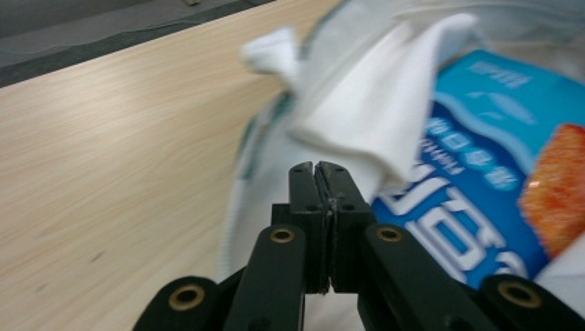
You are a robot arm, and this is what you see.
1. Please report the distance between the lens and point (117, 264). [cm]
~21 centimetres
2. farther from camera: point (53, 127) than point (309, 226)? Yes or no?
yes
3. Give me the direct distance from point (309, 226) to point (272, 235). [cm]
~1 centimetre
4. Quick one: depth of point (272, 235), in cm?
~7 centimetres
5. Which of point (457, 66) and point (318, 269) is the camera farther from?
point (457, 66)
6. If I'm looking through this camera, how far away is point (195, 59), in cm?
~35 centimetres
